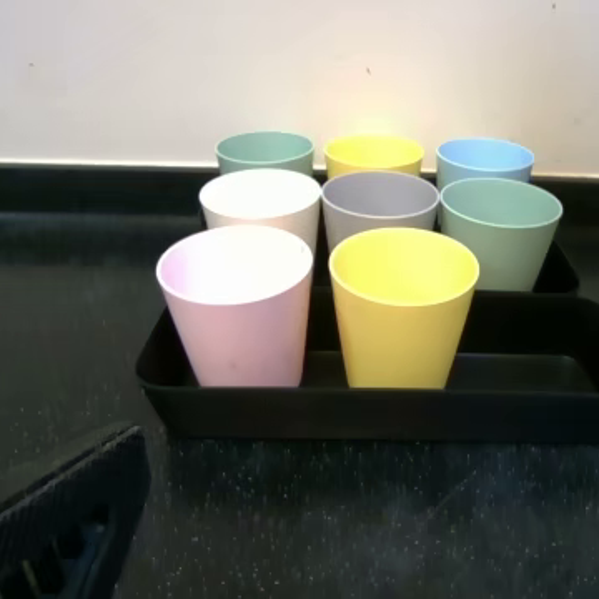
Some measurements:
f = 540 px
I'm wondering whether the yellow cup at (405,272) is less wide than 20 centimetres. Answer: Yes.
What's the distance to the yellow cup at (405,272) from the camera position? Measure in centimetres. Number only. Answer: 30.2
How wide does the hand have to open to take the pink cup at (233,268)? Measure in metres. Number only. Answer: 0.063
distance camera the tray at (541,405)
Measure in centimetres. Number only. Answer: 26.4
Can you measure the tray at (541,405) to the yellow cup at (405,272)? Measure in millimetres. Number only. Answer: 101
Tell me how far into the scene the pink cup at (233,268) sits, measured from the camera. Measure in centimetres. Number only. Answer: 29.3
